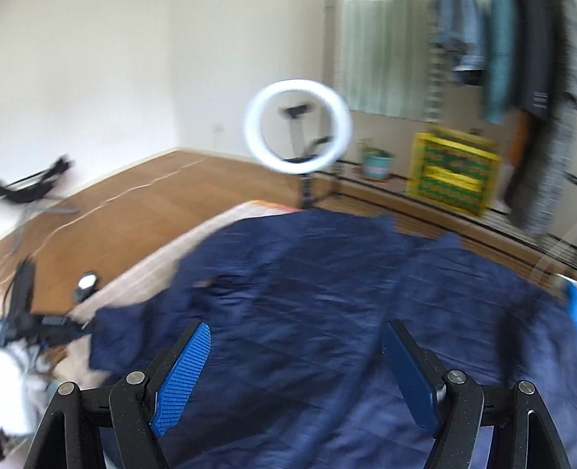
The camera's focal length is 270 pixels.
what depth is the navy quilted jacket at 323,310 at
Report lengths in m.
0.364 m
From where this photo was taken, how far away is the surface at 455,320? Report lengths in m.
0.330 m
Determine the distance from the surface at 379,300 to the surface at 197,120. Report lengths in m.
2.156 m
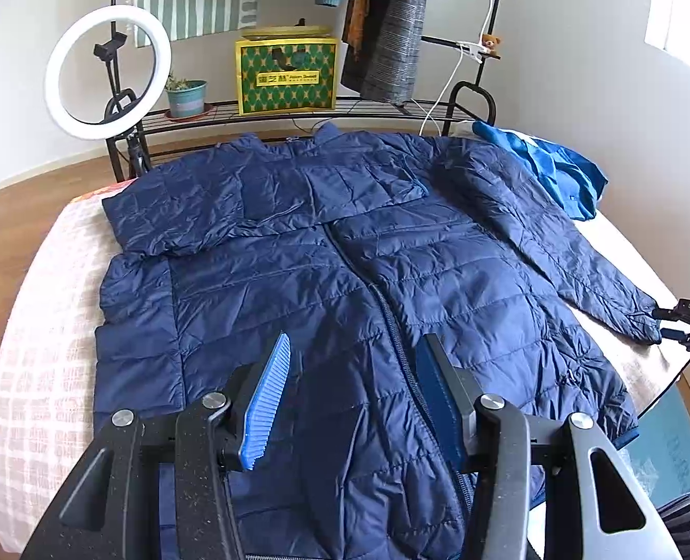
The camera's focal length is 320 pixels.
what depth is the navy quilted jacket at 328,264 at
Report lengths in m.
0.343 m
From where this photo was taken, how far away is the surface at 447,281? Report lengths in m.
0.317 m
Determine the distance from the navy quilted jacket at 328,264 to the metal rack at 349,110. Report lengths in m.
0.920 m
